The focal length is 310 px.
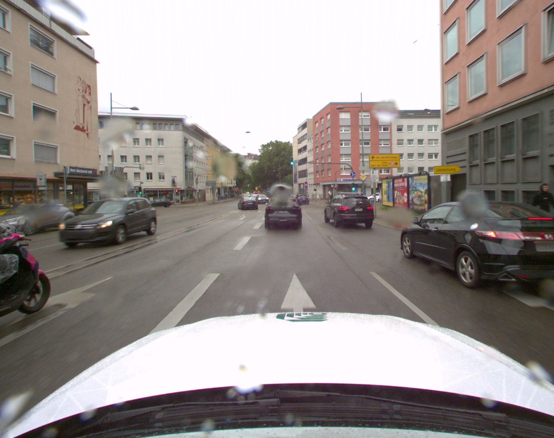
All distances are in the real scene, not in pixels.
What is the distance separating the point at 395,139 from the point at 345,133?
9945 millimetres

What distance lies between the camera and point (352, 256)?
803 cm

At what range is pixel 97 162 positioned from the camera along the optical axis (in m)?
31.3

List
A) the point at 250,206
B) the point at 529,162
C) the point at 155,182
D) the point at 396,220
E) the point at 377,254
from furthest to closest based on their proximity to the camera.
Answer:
the point at 155,182, the point at 250,206, the point at 396,220, the point at 529,162, the point at 377,254

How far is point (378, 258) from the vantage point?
25.7 feet

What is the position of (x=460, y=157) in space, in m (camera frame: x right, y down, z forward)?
(9.87, -3.23, 15.72)

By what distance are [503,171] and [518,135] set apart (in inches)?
66.6

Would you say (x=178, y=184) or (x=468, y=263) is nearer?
(x=468, y=263)

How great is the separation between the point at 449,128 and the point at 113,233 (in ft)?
55.9

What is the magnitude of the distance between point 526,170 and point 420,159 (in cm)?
5193

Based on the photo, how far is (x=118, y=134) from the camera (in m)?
53.9

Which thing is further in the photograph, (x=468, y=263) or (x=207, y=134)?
(x=207, y=134)

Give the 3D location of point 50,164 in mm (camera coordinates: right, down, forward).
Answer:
(-17630, -4307, 25274)

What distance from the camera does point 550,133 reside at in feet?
32.1

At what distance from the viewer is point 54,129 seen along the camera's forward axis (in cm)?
2554

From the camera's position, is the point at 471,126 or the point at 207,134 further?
the point at 207,134

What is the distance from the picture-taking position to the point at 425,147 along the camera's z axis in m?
58.9

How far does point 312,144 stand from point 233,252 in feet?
220

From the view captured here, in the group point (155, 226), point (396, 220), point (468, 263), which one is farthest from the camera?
point (396, 220)

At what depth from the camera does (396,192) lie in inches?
1051

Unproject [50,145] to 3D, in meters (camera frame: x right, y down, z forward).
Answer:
(-17.78, -5.81, 25.42)

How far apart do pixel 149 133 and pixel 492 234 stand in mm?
57899

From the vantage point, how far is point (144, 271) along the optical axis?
6855 millimetres
